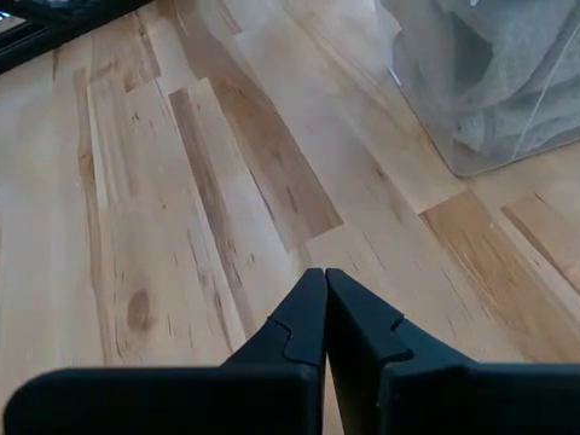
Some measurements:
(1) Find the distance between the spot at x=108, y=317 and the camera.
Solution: About 274 millimeters
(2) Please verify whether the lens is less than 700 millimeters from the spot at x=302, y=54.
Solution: Yep
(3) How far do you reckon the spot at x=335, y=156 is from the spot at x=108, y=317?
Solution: About 201 millimeters
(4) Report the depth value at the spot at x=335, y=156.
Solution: About 301 millimeters
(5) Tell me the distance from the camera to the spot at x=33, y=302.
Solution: About 298 millimeters
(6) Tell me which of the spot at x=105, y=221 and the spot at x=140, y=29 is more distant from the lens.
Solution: The spot at x=140, y=29
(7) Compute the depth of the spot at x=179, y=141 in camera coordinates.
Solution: About 358 millimeters
